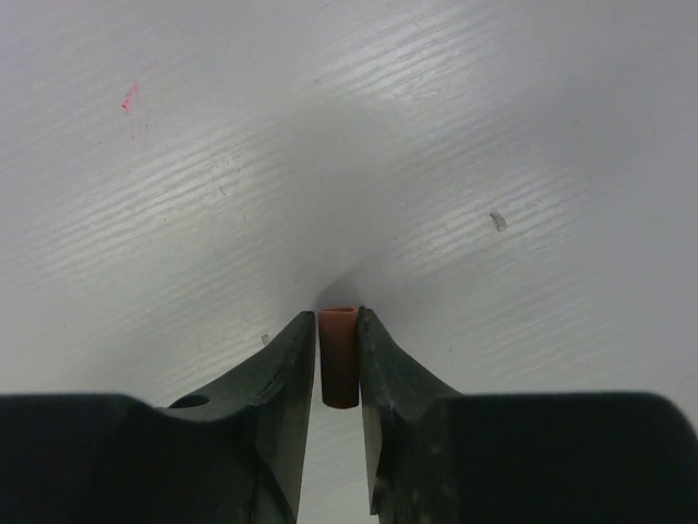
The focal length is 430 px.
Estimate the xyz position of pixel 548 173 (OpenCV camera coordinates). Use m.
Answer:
(0.065, -0.030, 0.142)

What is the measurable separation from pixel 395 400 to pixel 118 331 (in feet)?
0.40

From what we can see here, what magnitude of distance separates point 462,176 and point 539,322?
0.203 feet

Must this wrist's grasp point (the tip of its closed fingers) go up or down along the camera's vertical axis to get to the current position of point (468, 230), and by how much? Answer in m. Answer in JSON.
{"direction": "up", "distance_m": 0.031}

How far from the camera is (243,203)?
0.14m

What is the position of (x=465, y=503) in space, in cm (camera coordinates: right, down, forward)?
(0.9, 1.9, 3.4)

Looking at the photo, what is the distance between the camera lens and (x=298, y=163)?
0.457ft

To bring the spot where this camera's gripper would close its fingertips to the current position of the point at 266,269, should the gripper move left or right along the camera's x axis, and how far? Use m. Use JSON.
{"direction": "left", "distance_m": 0.024}

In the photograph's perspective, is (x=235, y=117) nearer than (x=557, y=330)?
Yes

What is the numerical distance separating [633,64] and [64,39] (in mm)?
173

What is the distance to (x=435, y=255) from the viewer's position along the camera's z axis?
0.490 feet

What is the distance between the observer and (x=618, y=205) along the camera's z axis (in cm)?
14.5

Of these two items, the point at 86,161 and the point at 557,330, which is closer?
the point at 86,161

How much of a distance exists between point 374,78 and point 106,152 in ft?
0.29

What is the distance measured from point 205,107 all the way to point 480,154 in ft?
0.29

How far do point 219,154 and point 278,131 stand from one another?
20mm

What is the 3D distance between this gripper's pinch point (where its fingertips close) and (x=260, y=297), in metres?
0.03

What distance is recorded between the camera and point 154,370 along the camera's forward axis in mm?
161

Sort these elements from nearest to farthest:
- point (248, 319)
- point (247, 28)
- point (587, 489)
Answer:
point (587, 489), point (247, 28), point (248, 319)

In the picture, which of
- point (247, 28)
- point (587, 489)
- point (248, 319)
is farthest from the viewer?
point (248, 319)

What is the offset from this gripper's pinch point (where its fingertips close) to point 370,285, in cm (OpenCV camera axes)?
(1.2, -1.2, 0.3)

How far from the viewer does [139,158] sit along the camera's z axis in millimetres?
138

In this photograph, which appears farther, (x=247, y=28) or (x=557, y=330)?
(x=557, y=330)

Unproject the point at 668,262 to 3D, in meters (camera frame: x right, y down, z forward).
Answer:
(0.113, -0.001, 0.152)

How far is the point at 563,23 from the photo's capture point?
0.421ft

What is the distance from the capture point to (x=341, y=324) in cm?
13.3

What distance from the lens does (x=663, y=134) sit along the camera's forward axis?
5.46 inches
